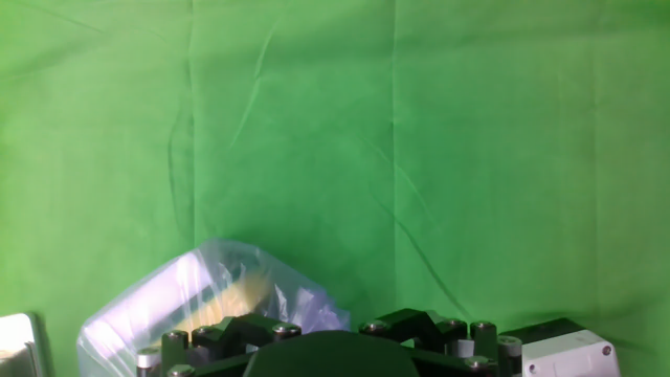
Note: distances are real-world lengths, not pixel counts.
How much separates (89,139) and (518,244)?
1.296 ft

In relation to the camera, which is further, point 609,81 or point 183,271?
point 609,81

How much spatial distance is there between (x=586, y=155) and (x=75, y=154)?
457mm

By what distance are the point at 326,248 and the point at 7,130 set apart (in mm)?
301

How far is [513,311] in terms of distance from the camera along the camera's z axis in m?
0.427

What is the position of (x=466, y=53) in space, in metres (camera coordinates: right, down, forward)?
(0.116, -0.118, 0.428)

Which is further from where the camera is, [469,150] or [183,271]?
[469,150]

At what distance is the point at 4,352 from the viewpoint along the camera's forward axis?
16.09 inches

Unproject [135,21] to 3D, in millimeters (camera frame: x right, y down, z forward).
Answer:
(-180, -145, 423)

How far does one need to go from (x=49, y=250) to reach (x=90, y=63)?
0.558ft

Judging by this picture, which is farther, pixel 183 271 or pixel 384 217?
pixel 384 217

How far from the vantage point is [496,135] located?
42.8cm

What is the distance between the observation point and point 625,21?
431mm

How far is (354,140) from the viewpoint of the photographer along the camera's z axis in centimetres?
42.6

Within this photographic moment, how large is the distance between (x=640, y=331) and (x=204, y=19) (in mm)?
483

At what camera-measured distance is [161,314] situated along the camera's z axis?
34.2 cm

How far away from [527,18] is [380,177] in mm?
195

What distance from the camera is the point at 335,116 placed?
0.426 meters

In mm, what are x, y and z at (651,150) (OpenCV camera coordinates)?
(284, -31, 431)

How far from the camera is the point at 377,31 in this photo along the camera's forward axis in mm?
427

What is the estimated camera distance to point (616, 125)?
430 mm
